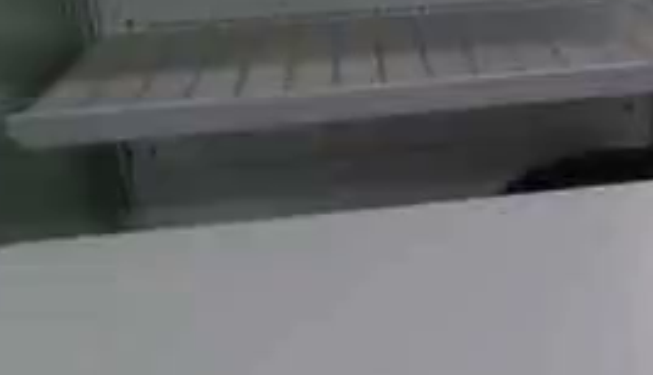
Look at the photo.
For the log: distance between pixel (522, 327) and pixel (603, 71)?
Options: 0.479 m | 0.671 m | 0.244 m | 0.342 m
0.671 m
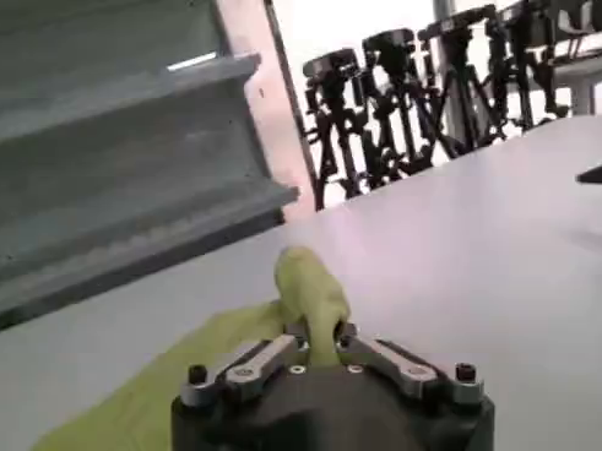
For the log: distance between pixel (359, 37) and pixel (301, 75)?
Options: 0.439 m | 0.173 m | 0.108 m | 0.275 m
0.439 m
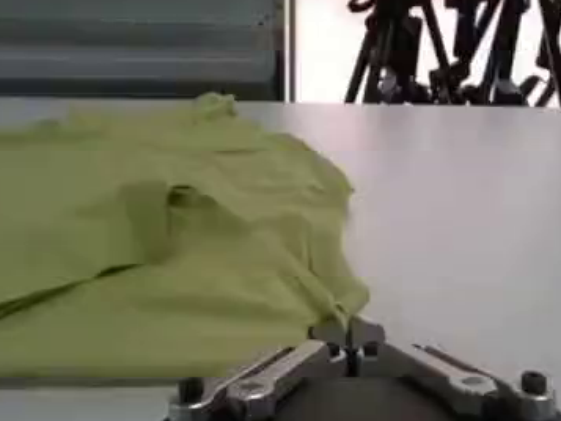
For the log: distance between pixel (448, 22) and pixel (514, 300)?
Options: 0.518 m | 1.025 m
1.025 m
